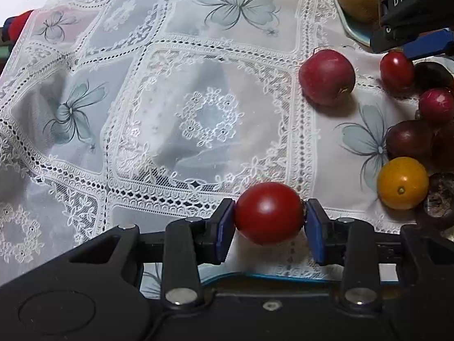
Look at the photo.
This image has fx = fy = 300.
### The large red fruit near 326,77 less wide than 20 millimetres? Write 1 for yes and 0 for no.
0

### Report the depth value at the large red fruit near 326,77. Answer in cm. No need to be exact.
The camera is 21 centimetres from the large red fruit near 326,77.

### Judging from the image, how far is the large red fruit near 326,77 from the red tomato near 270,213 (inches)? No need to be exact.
Roughly 4 inches.

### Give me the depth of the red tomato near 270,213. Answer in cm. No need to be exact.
I'd say 13 centimetres.

